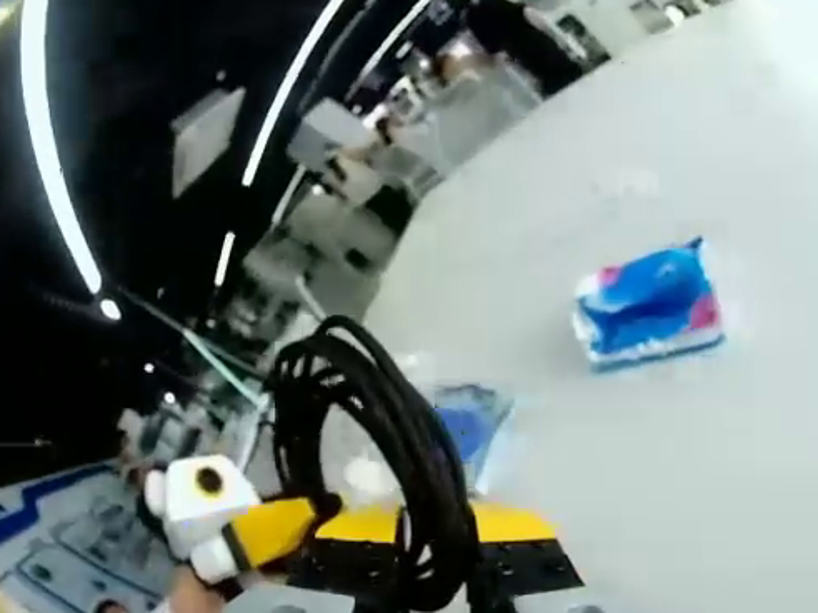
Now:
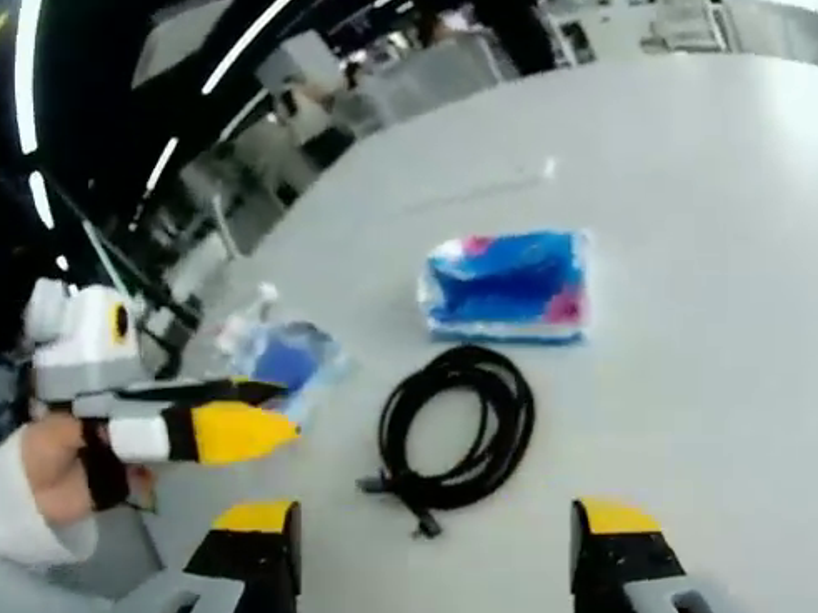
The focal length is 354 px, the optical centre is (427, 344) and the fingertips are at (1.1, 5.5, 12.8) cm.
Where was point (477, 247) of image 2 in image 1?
[608, 277]
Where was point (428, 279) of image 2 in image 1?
[582, 317]
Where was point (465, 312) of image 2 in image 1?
[621, 339]
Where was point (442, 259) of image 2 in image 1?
[587, 296]
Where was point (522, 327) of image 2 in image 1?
[675, 340]
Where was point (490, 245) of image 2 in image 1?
[619, 273]
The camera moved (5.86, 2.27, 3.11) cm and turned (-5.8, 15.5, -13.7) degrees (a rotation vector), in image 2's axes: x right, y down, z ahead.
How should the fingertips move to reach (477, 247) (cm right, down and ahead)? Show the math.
Same point in image 1: (608, 277)
Lens distortion: too large to triangulate
Depth ≈ 30.3 cm
Right of the camera ≈ 4.4 cm
Down from the camera ≈ -8.6 cm
Offset = (right, down, depth) - fingertips = (4.4, -8.6, 30.3) - (1.1, 5.5, 12.8) = (3.3, -14.1, 17.5) cm
Is that point where the fingertips would close? no
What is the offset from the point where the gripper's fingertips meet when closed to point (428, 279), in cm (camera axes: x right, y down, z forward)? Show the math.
Same point in image 1: (582, 317)
Lens distortion: too large to triangulate
Depth ≈ 28.9 cm
Right of the camera = (x - centre x) × depth / focal length = (428 - 427) × 28.9 / 354 = 0.1 cm
Down from the camera = (y - centre y) × depth / focal length = (279 - 344) × 28.9 / 354 = -5.3 cm
Offset = (right, down, depth) - fingertips = (0.1, -5.3, 28.9) - (1.1, 5.5, 12.8) = (-1.0, -10.8, 16.1) cm
Is that point where the fingertips would close? no
